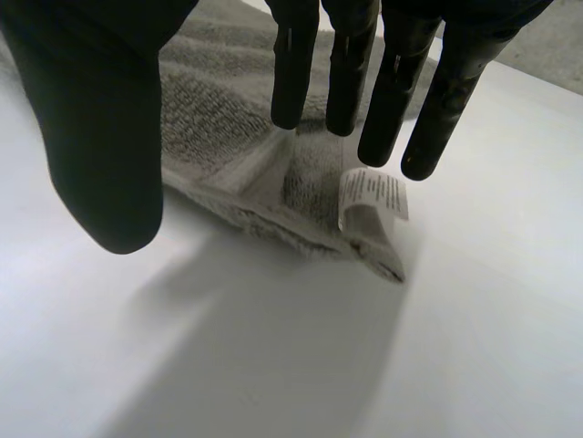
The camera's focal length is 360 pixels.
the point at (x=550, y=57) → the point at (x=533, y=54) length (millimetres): 25
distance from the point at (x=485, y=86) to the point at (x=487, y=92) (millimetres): 20
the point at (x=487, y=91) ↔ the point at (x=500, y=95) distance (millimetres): 18
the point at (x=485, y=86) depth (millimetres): 535
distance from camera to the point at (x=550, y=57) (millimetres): 567
